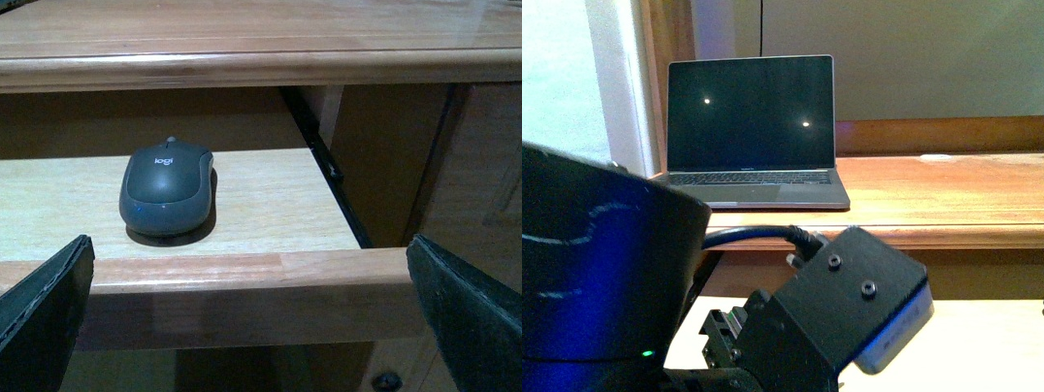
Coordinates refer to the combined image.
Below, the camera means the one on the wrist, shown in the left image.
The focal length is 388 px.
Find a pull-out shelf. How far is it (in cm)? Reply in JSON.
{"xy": [3, 208], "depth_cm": 26.2}
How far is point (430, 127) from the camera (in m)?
0.354
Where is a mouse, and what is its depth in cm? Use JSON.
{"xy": [168, 189], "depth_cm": 22.6}
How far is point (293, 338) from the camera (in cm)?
19.8
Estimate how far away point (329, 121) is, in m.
0.337
